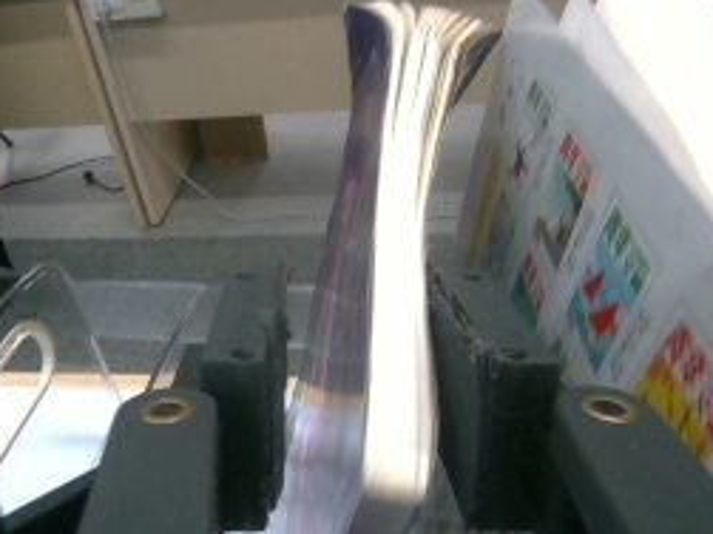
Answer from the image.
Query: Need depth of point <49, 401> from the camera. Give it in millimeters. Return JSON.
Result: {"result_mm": 414}
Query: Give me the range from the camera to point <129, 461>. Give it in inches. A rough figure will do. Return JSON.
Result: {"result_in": 2}
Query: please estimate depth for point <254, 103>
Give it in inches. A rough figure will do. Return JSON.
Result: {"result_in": 59}
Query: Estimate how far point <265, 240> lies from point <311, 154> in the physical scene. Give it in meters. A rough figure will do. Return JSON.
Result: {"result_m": 0.47}
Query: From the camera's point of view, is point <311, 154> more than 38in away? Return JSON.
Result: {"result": true}
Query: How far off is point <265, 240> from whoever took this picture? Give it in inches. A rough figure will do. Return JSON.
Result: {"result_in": 65}
